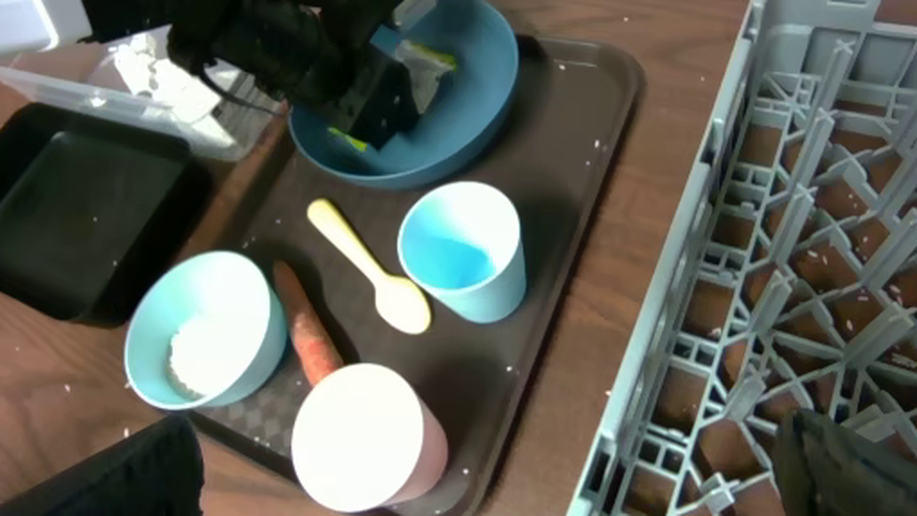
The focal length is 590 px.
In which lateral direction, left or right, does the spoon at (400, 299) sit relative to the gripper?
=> left
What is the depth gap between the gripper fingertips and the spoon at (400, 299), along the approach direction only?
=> 30.8 cm
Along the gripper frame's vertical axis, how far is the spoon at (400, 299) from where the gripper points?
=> down by 14.3 cm
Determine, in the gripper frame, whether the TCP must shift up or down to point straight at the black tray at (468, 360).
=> down
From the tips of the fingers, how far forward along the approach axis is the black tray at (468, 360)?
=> 26.6 cm
